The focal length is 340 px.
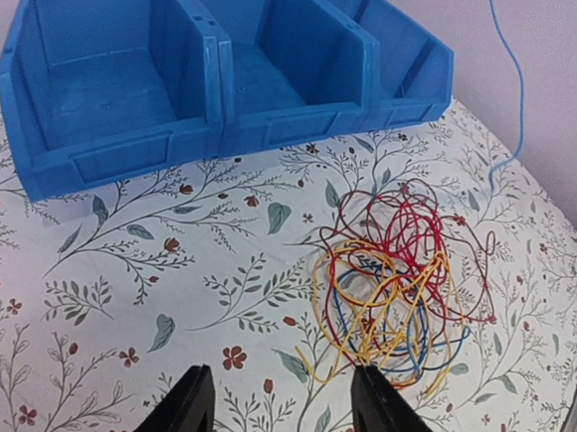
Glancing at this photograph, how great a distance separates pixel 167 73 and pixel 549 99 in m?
0.584

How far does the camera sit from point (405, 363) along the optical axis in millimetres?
235

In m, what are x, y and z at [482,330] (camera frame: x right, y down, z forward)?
(0.182, 0.108, 0.271)

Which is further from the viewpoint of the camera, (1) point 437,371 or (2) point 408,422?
(1) point 437,371

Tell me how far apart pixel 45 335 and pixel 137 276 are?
7.9 centimetres

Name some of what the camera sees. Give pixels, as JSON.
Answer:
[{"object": "cables", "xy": [396, 284]}]

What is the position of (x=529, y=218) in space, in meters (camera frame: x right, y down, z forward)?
(0.340, 0.006, 0.396)

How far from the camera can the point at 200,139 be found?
9.43 inches

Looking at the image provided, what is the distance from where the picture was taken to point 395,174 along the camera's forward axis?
35.5 centimetres

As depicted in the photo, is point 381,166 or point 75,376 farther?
point 381,166

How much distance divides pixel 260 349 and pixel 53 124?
27.4cm

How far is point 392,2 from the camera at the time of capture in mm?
593

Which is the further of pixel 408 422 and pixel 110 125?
pixel 110 125

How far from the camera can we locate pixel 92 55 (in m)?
0.326

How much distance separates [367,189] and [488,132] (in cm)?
33.3

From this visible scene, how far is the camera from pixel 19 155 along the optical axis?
0.547ft

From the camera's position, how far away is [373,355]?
0.763 feet

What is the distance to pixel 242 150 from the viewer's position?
276 millimetres
